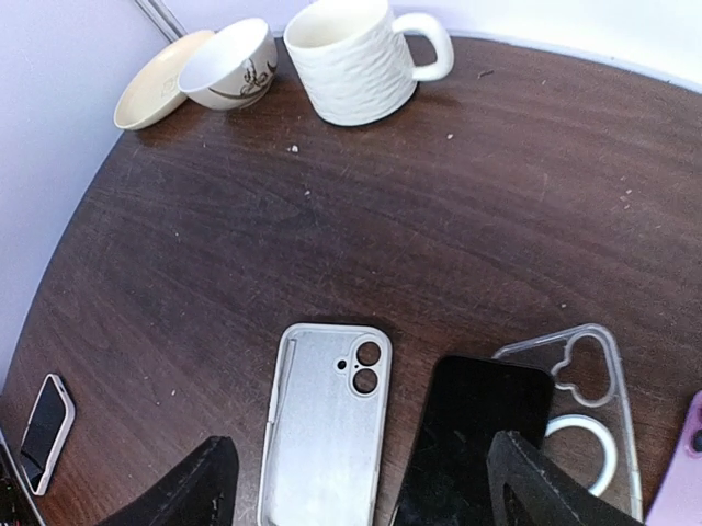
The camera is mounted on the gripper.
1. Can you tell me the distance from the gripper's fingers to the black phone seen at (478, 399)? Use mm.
117 millimeters
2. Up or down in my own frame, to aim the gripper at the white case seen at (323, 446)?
Down
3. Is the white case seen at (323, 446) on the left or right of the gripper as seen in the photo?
Left
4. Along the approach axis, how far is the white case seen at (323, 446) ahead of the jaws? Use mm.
88 millimeters
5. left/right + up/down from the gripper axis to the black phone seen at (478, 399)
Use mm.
65 millimeters right / 58 millimeters down
